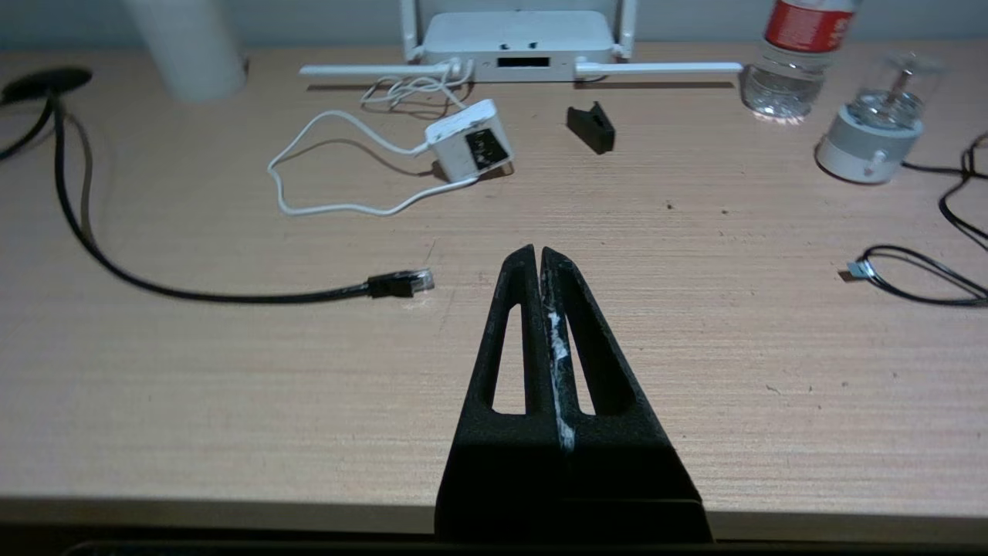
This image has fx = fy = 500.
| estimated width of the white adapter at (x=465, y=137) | 5.7 cm |
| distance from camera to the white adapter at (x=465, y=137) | 39.3 cm |
